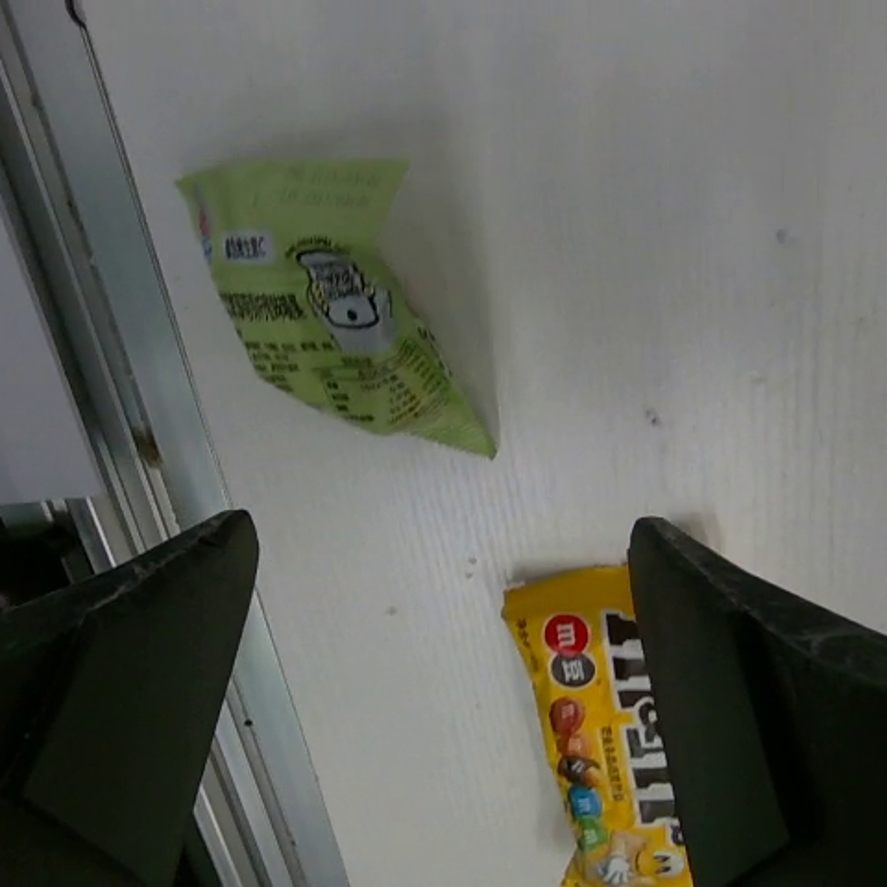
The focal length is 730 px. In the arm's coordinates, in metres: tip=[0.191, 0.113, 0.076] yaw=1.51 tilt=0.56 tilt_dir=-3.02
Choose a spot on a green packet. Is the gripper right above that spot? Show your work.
Green packet: pixel (328, 328)
Going straight down, the gripper lands at: (472, 440)
Offset right in the image ≈ -0.030 m
Offset up in the image ≈ 0.036 m
Image right, in the arm's axes = (cos(yaw), sin(yaw)) = (cos(1.51), sin(1.51)) = (0.061, 0.998)
Image up, in the arm's axes = (-sin(yaw), cos(yaw)) = (-0.998, 0.061)
Move = offset right * image right + offset up * image up = -0.030 * (0.061, 0.998) + 0.036 * (-0.998, 0.061) = (-0.038, -0.028) m
Target = tip + move = (0.191, 0.113) + (-0.038, -0.028) = (0.153, 0.085) m
Length of the move = sqrt((-0.038)^2 + (-0.028)^2) = 0.047 m
Lined up (within 0.02 m)? 0.047 >= 0.02, so no
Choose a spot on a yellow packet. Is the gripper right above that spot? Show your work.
Yellow packet: pixel (571, 619)
Going straight down, the gripper lands at: (472, 440)
Offset right in the image ≈ 0.030 m
Offset up in the image ≈ -0.049 m
Image right, in the arm's axes = (cos(yaw), sin(yaw)) = (cos(1.51), sin(1.51)) = (0.061, 0.998)
Image up, in the arm's axes = (-sin(yaw), cos(yaw)) = (-0.998, 0.061)
Move = offset right * image right + offset up * image up = 0.030 * (0.061, 0.998) + (-0.049) * (-0.998, 0.061) = (0.051, 0.027) m
Target = tip + move = (0.191, 0.113) + (0.051, 0.027) = (0.242, 0.140) m
Length of the move = sqrt(0.051^2 + 0.027^2) = 0.058 m
Lined up (within 0.02 m)? 0.058 >= 0.02, so no
